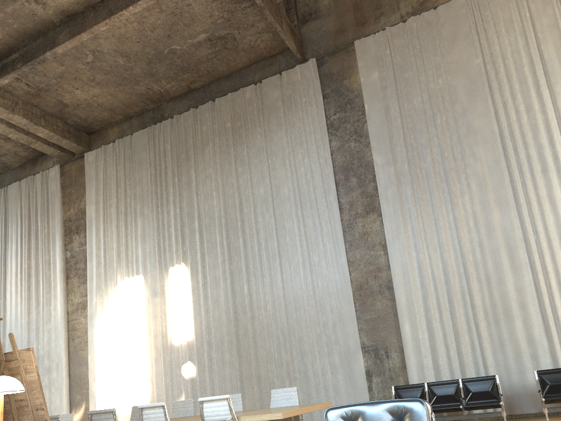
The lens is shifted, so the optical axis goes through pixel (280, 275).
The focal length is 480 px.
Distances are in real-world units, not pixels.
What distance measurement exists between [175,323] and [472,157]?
7.89 meters

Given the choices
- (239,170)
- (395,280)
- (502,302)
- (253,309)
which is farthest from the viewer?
(239,170)

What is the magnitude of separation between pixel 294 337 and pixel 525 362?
181 inches

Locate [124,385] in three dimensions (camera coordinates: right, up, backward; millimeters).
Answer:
(-4137, -2908, -12736)

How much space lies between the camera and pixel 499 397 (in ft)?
26.3

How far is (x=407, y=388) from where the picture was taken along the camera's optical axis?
880 centimetres

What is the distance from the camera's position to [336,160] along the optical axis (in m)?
11.2

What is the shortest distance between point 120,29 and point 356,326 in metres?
8.55

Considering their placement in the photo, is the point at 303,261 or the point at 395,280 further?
the point at 303,261

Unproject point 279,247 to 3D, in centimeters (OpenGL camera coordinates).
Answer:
(-3, 66, -1129)

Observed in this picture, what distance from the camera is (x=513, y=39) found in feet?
31.8

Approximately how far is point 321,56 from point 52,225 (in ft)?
31.0

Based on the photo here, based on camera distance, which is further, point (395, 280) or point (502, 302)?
point (395, 280)

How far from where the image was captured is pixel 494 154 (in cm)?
949

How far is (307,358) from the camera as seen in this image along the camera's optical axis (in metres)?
10.5

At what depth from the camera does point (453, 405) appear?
8.29 metres

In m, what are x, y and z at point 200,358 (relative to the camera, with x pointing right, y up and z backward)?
(-1.96, -2.01, -11.73)

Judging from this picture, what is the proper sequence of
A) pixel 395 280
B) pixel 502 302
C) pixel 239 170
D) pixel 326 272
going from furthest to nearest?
pixel 239 170, pixel 326 272, pixel 395 280, pixel 502 302

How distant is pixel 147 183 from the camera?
1343cm

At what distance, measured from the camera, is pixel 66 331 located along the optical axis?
46.1ft

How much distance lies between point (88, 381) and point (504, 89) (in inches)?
491

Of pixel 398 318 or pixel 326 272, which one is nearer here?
pixel 398 318

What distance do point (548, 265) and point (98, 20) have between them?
10.2m
